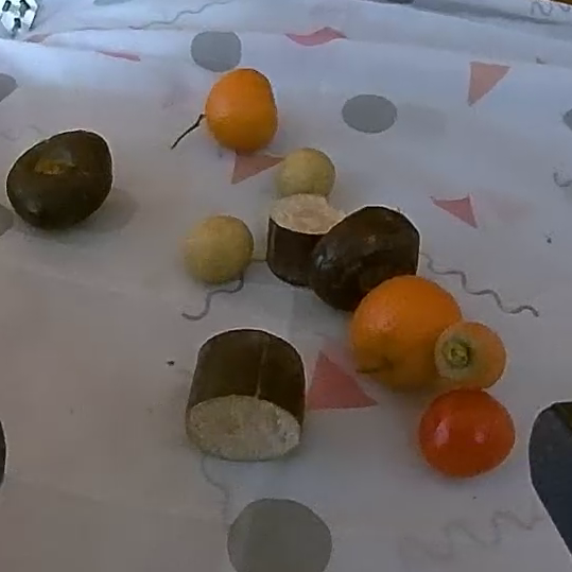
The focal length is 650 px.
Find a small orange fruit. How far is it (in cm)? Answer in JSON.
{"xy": [399, 322], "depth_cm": 21.0}
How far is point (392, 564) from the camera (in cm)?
16.9
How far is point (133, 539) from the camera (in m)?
0.170
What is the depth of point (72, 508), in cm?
17.5
